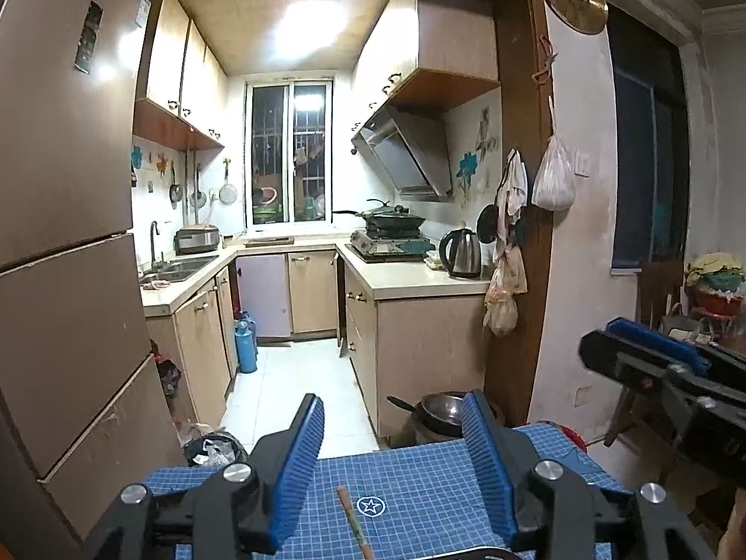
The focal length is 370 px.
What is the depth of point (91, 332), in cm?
57.1
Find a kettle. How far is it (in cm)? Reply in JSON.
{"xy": [462, 264], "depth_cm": 158.5}
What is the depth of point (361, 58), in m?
2.247
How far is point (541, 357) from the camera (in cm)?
133.1
